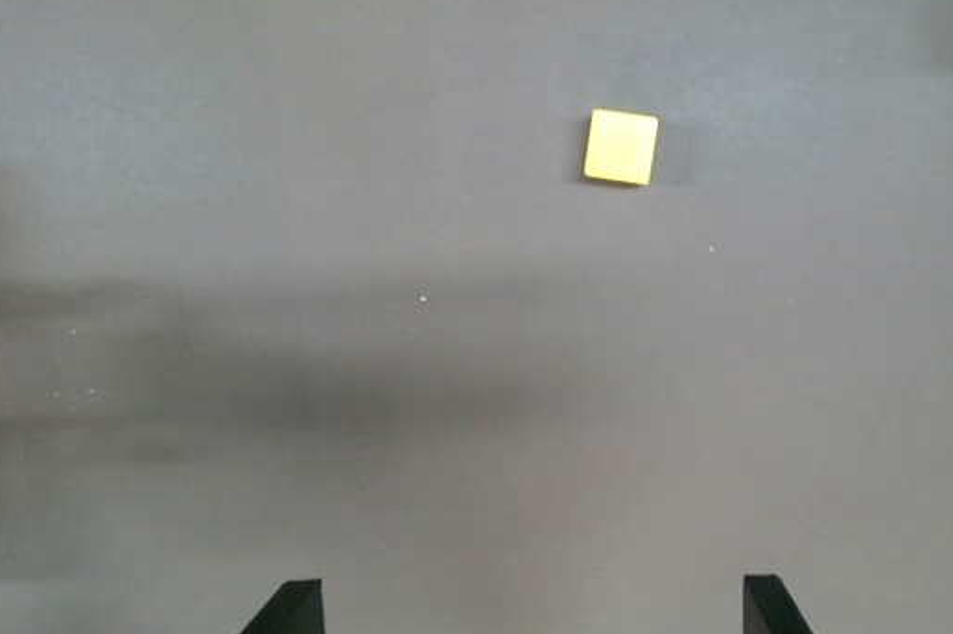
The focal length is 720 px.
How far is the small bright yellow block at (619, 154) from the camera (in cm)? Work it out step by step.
True size: about 5.1 cm
Opposite edges: (616, 182), (626, 112)
Apparent size = sqrt((626 - 616)^2 + (182 - 112)^2) = 71 px
Distance from the camera = focal length * true size / apparent size = 720 * 5.1 / 71 = 51.7 cm
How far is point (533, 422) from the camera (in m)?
0.631
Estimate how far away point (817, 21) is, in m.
0.556
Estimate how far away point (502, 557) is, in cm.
66.0
